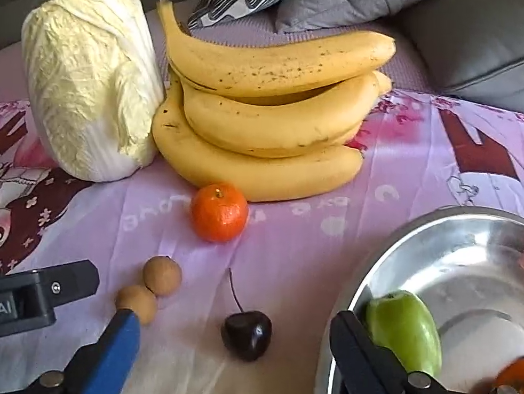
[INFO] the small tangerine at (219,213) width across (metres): 0.039
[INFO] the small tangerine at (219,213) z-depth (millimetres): 211
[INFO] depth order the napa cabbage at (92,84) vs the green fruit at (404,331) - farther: napa cabbage
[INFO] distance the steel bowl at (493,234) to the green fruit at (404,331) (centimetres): 11.1
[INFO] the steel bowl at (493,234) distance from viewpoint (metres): 0.174
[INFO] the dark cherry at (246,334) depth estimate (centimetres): 16.7
